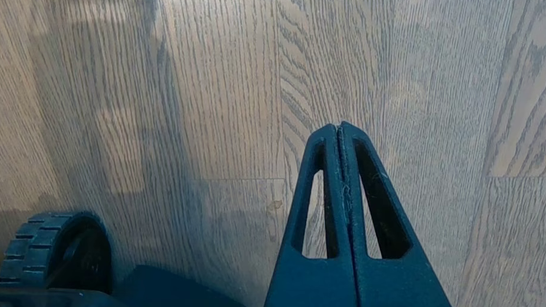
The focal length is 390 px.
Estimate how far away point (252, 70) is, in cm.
43.9
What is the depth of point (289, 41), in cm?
42.4
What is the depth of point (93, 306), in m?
0.35
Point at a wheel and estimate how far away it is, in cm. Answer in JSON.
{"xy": [58, 250], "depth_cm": 43.6}
